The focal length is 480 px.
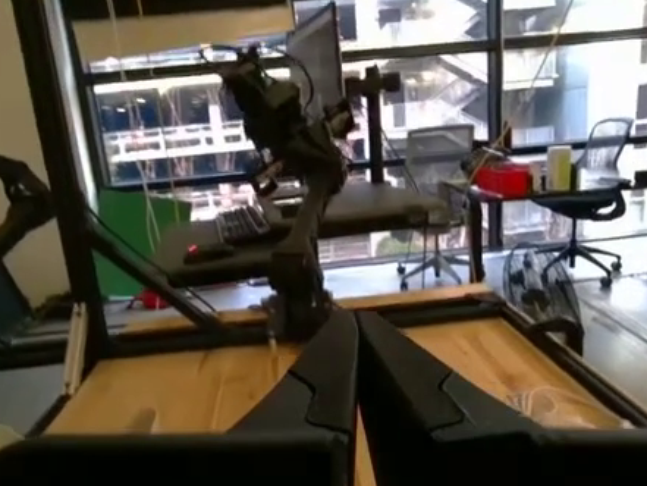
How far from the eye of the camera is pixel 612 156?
3787mm

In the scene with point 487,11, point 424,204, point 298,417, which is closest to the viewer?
point 298,417

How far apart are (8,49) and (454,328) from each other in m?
3.614

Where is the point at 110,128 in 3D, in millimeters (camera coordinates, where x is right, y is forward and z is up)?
(-1684, 3730, 904)

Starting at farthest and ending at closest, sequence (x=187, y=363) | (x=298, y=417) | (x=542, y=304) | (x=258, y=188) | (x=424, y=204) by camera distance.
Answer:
(x=542, y=304) → (x=424, y=204) → (x=187, y=363) → (x=258, y=188) → (x=298, y=417)

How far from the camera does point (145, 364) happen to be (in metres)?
0.804

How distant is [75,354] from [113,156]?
3.386 metres

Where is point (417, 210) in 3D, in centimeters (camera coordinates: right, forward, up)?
(24.4, 124.6, 8.3)

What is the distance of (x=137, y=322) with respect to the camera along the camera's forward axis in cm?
96.0

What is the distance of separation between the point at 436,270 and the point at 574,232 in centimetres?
105.6

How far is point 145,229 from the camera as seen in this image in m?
3.361

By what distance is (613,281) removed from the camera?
10.984ft

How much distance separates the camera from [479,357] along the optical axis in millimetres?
742

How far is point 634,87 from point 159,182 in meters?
4.034

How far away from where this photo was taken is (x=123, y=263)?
0.800 metres

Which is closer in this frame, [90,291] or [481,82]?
[90,291]

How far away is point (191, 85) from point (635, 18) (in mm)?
3631

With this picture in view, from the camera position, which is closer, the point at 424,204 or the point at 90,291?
the point at 90,291

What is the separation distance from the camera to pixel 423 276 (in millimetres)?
3659

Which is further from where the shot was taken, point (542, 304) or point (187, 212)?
point (187, 212)

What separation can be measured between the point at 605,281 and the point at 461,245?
3.331 feet

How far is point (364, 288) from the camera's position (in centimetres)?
344.7

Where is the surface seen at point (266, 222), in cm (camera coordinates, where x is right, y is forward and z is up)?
(-16.2, 134.5, 5.7)
